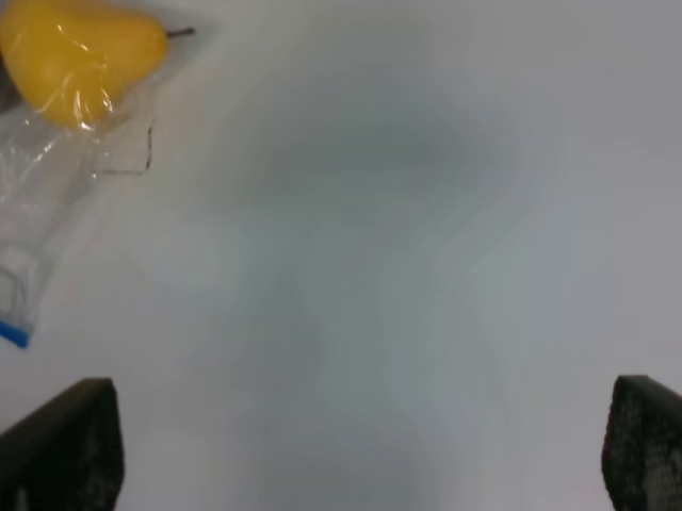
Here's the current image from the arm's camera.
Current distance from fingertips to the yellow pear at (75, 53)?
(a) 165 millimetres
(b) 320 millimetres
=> (b)
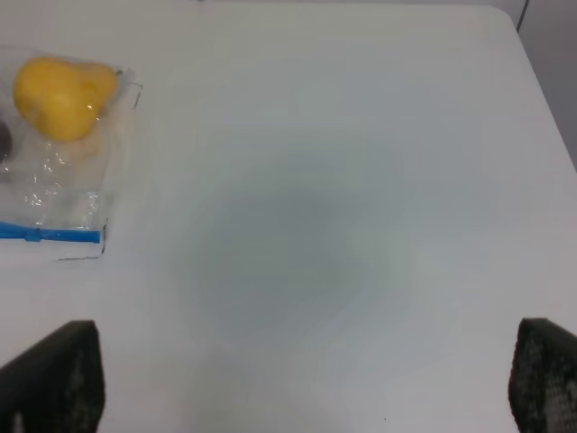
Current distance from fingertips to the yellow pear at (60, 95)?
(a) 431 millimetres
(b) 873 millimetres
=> (a)
